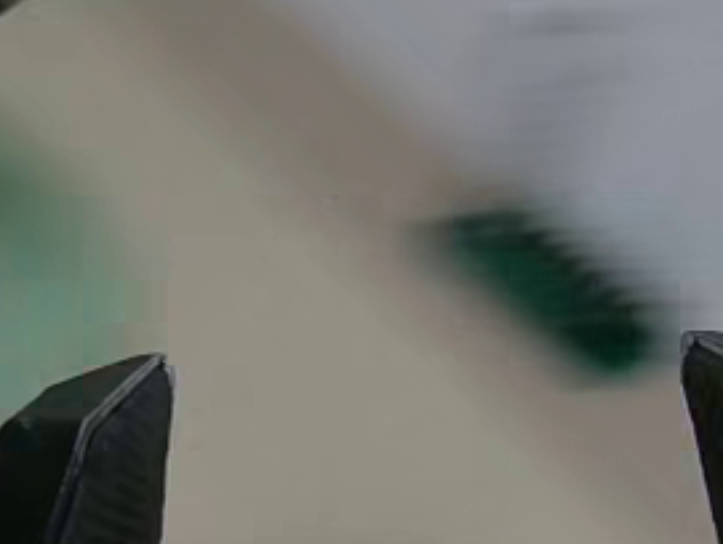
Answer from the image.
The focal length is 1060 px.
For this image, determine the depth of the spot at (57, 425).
It's roughly 76 mm from the lens.

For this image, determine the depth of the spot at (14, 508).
It's roughly 69 mm from the lens.

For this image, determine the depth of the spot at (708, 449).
It's roughly 98 mm from the lens.

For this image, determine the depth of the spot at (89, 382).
It's roughly 89 mm from the lens.

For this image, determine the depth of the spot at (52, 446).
It's roughly 74 mm from the lens.

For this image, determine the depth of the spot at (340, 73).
It's roughly 857 mm from the lens.

